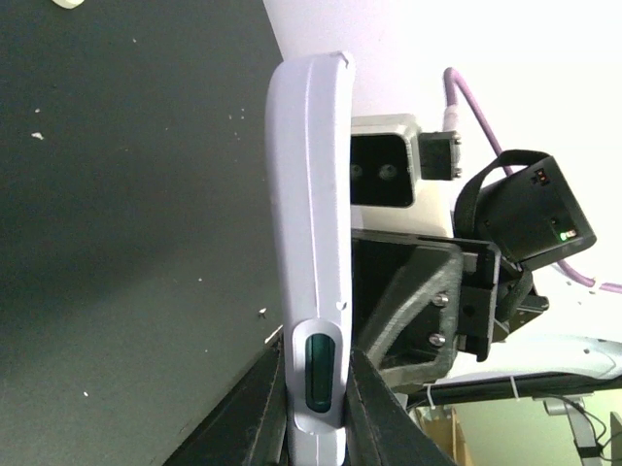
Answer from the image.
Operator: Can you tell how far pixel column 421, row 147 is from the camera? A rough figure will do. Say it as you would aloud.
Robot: eighteen centimetres
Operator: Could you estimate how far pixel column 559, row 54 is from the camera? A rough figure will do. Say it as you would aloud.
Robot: fifty-nine centimetres
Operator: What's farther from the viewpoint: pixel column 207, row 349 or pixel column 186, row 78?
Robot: pixel column 186, row 78
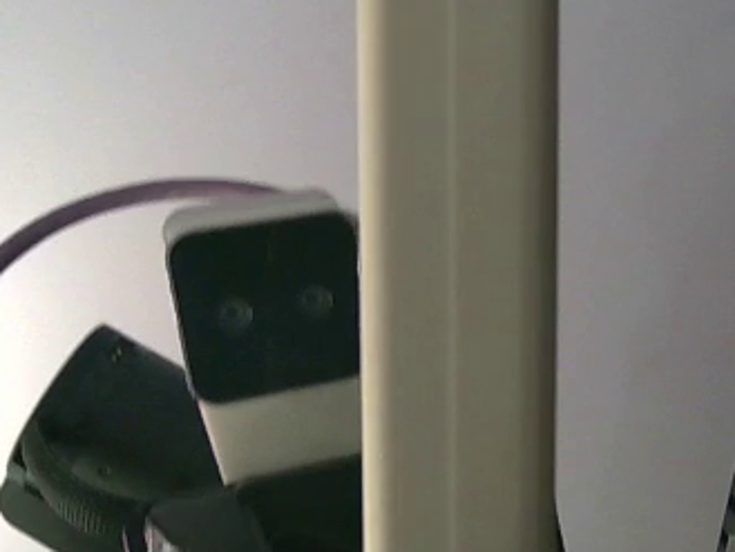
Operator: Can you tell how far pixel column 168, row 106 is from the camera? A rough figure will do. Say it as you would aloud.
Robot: fifty-nine centimetres
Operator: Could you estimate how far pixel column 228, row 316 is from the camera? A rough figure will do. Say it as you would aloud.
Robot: nineteen centimetres
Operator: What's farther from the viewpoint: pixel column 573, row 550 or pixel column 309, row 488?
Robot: pixel column 573, row 550
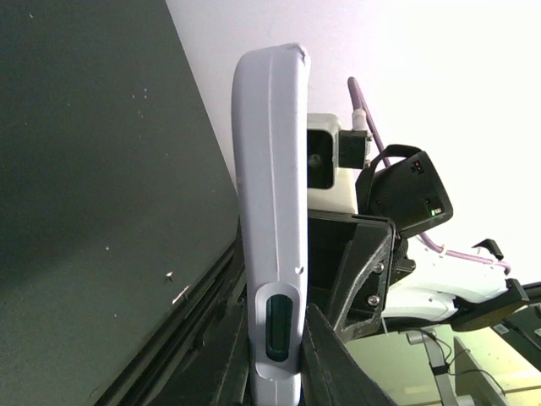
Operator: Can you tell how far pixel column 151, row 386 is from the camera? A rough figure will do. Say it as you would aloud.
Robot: thirty-one centimetres
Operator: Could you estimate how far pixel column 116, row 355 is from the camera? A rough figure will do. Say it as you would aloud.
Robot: twenty-eight centimetres
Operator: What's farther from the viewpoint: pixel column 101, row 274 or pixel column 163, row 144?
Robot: pixel column 163, row 144
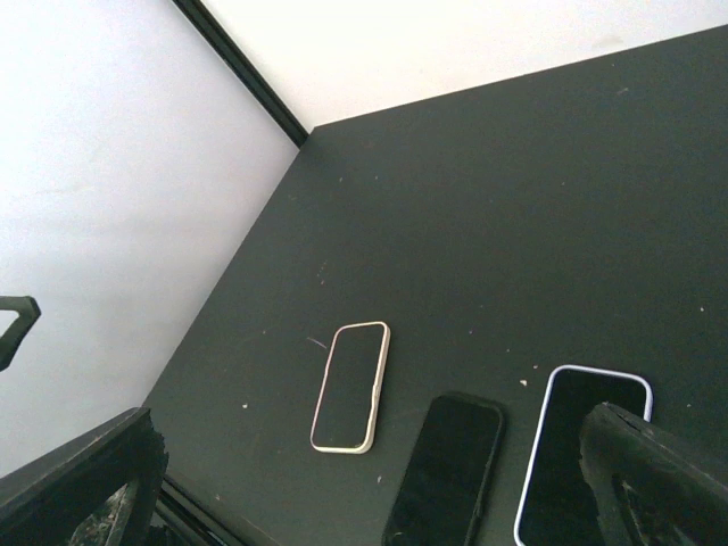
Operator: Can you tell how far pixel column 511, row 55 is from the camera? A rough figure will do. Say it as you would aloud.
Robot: sixty-seven centimetres
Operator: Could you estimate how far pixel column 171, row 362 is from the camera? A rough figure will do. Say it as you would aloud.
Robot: seventy-seven centimetres
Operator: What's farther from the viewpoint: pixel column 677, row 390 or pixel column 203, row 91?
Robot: pixel column 203, row 91
